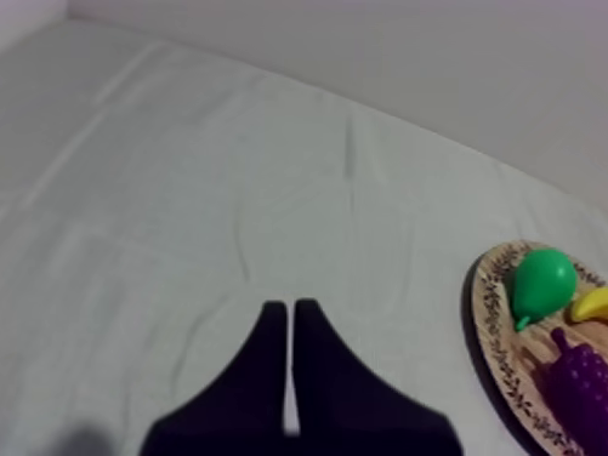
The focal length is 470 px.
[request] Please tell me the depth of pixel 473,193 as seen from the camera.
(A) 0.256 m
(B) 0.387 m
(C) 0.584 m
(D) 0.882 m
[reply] C
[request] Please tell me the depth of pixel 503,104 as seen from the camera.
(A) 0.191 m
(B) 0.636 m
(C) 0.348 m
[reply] B
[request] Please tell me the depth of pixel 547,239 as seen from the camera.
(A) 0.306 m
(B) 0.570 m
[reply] B
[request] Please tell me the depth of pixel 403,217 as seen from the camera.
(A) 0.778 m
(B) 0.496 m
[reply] B
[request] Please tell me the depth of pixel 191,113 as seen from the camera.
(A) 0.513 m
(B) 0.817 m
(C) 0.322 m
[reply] A
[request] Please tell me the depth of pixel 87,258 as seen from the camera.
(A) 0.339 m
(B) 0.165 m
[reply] A
